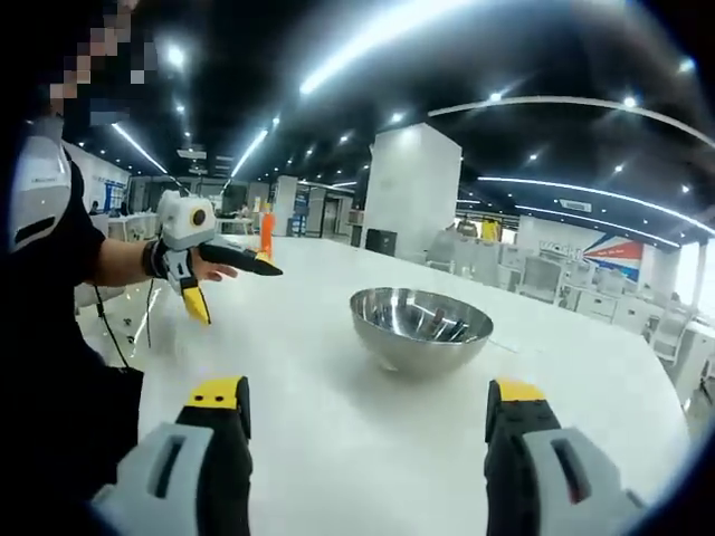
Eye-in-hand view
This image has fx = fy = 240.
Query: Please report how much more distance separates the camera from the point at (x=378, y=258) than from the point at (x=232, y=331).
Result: 1.06m.
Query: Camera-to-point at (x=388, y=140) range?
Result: 3.37m.
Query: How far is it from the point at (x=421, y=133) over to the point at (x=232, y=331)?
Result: 3.41m.
